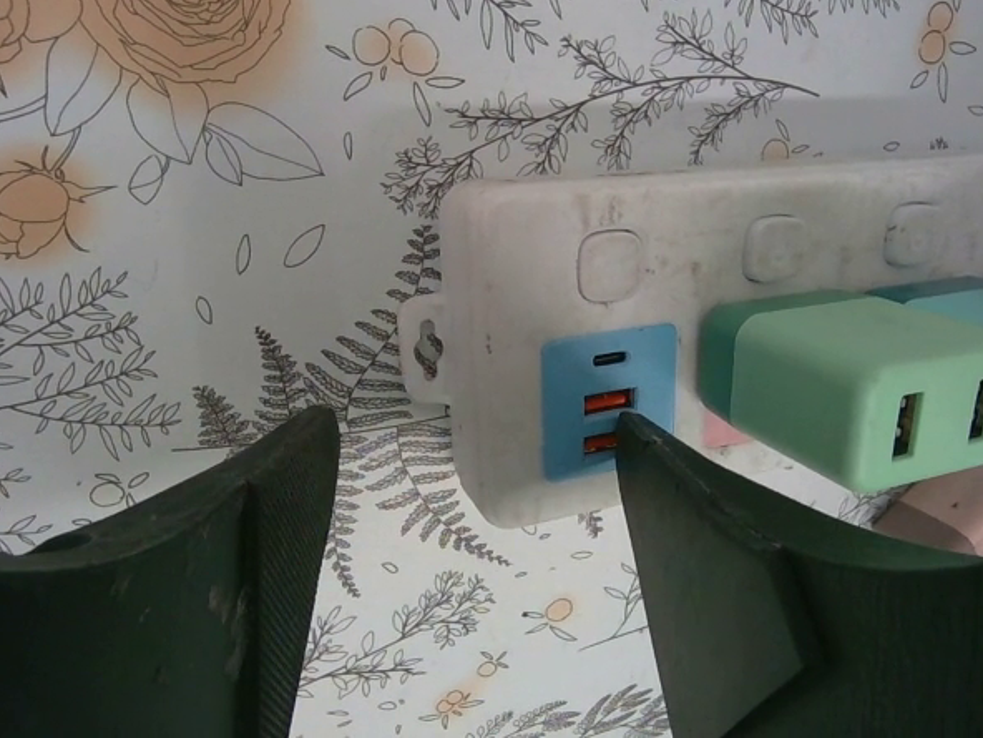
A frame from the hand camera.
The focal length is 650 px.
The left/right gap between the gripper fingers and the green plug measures 67 mm to the right.
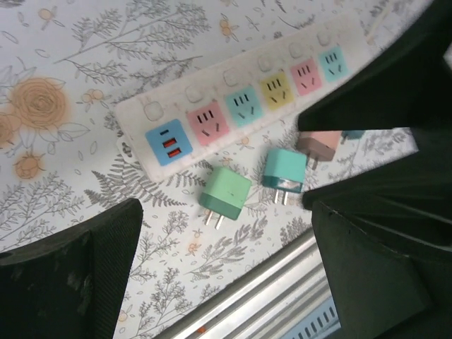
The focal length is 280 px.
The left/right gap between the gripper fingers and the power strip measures 14 mm to the left.
